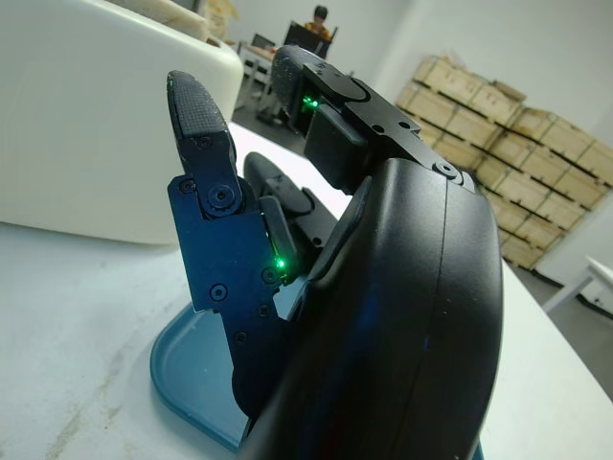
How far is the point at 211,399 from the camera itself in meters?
0.165

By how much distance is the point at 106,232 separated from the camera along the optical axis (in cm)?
22.2

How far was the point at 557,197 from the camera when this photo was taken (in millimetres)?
2553

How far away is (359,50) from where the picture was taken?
10.538 ft

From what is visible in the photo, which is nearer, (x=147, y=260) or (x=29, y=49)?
(x=29, y=49)

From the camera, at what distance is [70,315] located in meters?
0.174

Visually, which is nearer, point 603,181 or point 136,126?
point 136,126

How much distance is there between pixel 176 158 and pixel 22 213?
0.370ft

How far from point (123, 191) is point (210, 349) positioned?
0.419 feet

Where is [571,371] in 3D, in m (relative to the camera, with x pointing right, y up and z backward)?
(0.386, -0.205, -0.390)

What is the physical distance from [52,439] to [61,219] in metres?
0.143

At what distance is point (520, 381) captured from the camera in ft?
1.076

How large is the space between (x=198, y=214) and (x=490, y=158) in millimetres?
3388

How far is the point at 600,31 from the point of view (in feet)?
7.341

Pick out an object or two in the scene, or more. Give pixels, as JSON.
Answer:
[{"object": "person", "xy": [316, 19]}]

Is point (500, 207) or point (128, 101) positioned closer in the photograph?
point (128, 101)

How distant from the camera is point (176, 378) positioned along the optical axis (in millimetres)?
167

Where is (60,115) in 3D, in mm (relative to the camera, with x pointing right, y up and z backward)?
(-141, 65, -170)
